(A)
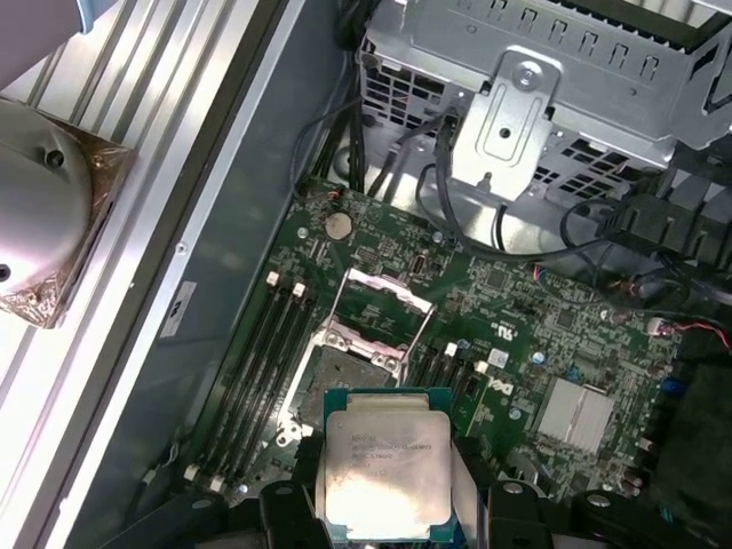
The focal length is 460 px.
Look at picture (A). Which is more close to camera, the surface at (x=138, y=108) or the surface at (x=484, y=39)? The surface at (x=484, y=39).
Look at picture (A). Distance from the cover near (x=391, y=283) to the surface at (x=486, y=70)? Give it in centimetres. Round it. Around 14 centimetres.
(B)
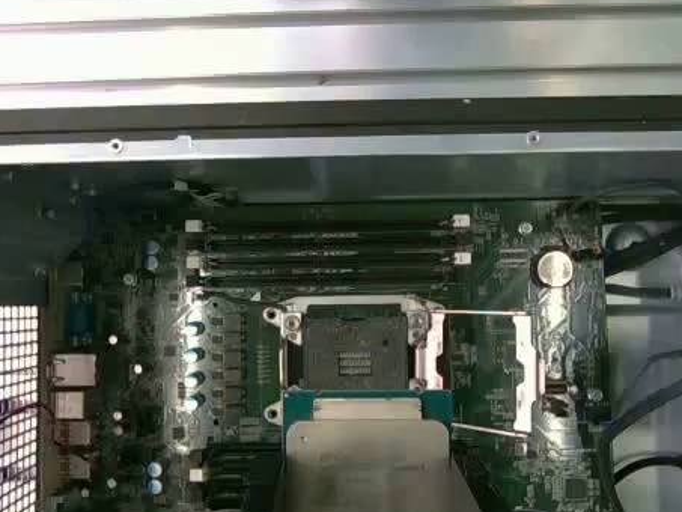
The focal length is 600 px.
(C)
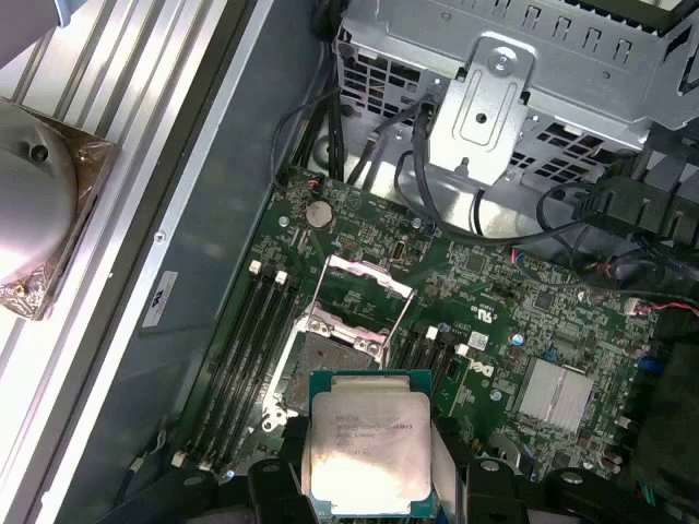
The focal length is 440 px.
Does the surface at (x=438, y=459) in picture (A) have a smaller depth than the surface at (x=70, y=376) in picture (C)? Yep.
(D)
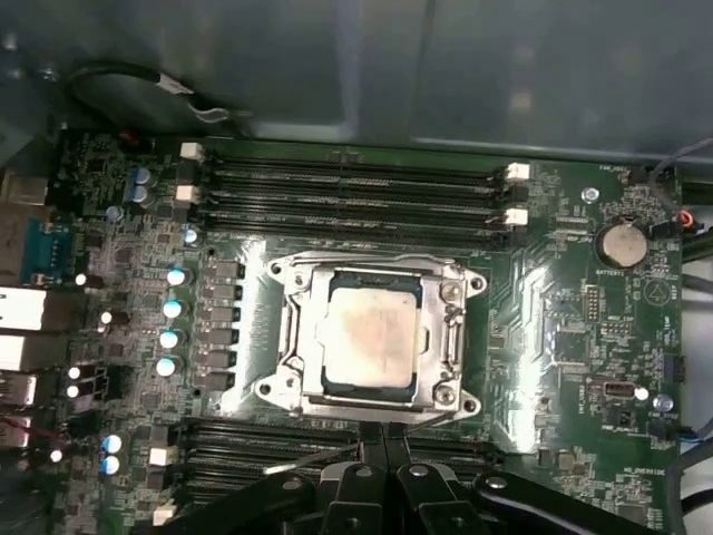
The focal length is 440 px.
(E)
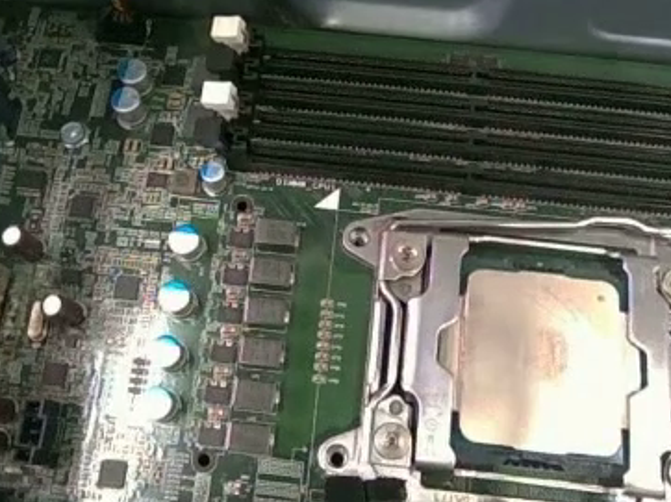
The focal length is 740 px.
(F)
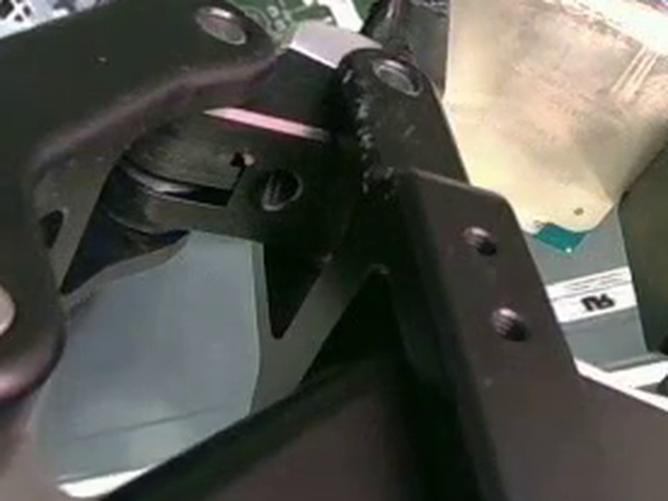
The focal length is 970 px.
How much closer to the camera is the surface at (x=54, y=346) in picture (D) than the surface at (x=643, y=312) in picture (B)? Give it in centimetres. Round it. 16 centimetres.
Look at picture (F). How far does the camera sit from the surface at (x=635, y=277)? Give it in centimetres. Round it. Around 14 centimetres.
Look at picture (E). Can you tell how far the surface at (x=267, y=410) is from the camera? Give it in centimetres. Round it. Around 18 centimetres.
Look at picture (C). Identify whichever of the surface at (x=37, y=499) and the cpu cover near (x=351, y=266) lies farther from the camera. The cpu cover near (x=351, y=266).
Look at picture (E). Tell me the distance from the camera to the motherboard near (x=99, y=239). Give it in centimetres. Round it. Around 19 centimetres.
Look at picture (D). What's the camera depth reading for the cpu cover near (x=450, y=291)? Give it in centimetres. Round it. Around 20 centimetres.
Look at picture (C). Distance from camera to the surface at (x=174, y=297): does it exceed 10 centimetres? Yep.
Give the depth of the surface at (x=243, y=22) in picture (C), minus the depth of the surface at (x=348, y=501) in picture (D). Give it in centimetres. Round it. 9 centimetres.
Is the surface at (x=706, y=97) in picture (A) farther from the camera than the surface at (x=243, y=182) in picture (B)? Nope.
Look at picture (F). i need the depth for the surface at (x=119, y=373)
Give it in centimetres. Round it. Around 33 centimetres.
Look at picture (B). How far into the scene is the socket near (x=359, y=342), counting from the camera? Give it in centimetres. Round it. Around 34 centimetres.
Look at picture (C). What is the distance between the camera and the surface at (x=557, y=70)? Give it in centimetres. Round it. Around 25 centimetres.
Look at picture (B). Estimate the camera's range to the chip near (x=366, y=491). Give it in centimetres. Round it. Around 16 centimetres.
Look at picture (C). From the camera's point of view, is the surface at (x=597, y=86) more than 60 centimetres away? Nope.
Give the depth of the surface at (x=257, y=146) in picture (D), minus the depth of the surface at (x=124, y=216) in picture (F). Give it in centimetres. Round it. 11 centimetres.
